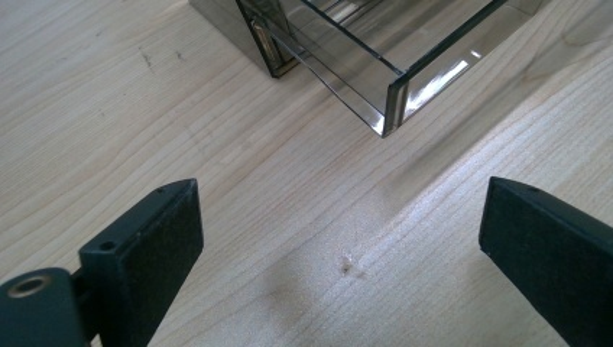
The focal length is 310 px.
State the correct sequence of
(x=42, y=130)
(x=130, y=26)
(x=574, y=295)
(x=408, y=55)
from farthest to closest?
(x=130, y=26) → (x=42, y=130) → (x=408, y=55) → (x=574, y=295)

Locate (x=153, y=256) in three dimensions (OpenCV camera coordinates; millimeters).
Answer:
(-32, 18, 66)

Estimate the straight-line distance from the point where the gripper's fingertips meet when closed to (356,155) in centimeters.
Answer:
3.6

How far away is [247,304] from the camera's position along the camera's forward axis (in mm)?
124

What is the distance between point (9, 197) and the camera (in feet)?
0.616

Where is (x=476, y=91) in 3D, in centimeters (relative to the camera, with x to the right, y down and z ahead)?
(7.8, -3.8, 14.3)

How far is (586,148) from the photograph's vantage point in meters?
0.120

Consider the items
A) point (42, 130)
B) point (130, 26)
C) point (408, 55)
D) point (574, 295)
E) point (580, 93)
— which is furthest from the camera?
point (130, 26)

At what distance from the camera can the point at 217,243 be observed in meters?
0.140

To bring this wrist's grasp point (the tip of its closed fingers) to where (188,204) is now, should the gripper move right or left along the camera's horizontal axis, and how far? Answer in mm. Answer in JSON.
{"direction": "left", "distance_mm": 40}

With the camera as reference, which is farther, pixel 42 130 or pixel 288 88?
pixel 42 130

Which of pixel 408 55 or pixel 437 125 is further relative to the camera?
pixel 408 55

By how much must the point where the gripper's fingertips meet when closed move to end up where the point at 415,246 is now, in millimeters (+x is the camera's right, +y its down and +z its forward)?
(32, 20, 5)

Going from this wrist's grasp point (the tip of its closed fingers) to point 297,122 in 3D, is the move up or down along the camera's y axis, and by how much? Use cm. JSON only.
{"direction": "up", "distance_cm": 3.4}

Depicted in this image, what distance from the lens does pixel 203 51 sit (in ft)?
0.684

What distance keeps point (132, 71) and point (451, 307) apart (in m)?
0.236

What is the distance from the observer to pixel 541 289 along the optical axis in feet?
0.225

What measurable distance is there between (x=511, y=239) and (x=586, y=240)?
0.019 m

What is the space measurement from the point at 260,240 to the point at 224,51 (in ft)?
0.432

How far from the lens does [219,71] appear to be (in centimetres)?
19.5

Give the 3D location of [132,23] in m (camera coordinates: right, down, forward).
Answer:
(-0.140, -0.120, 0.250)

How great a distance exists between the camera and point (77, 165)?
18.6cm

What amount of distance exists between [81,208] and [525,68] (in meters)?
0.234

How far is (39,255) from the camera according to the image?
0.529ft

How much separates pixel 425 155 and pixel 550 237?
0.073 metres

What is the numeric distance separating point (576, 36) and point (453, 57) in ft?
0.307
